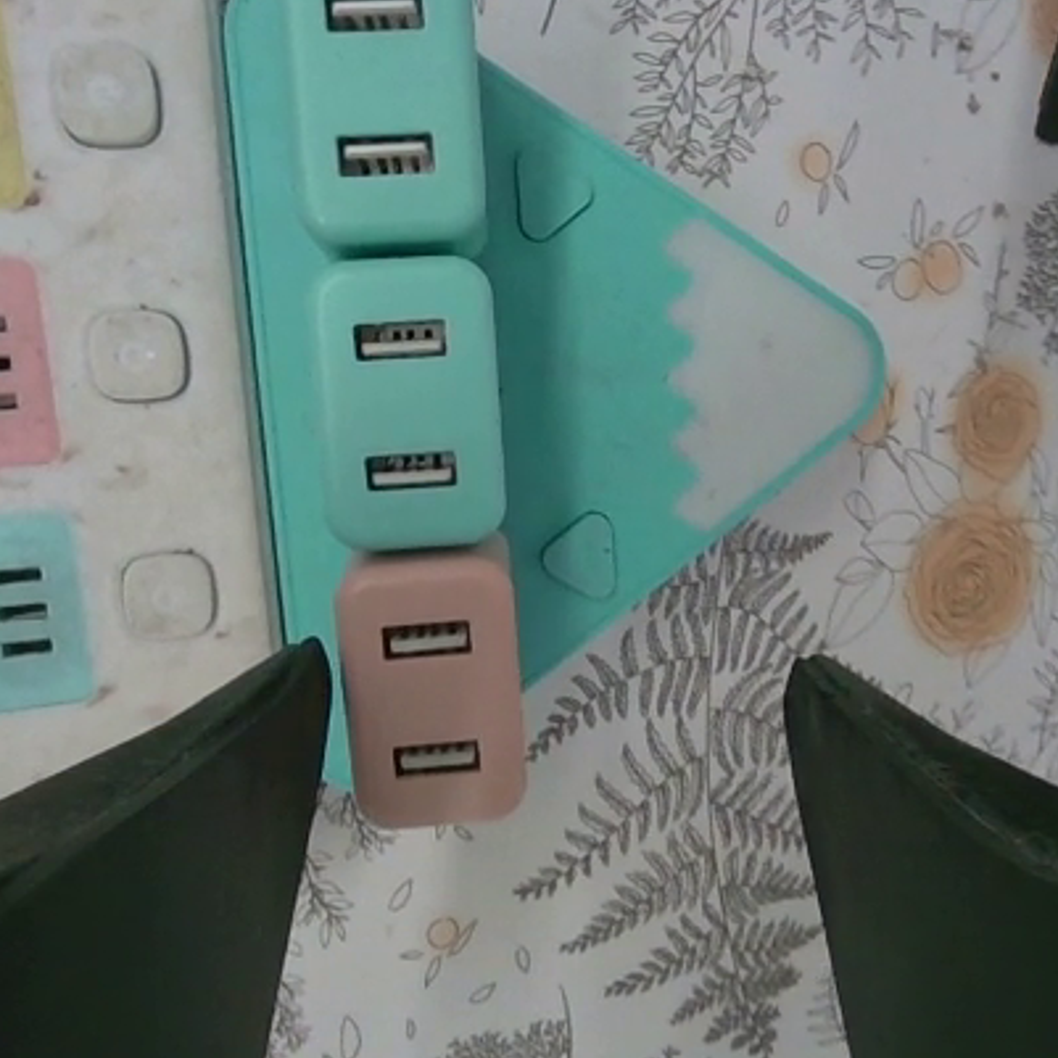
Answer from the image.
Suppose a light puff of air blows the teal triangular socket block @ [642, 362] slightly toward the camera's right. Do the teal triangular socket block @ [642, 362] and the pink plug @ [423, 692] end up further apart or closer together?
further apart

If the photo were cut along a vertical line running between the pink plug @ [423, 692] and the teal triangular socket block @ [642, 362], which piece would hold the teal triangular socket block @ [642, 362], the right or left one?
right

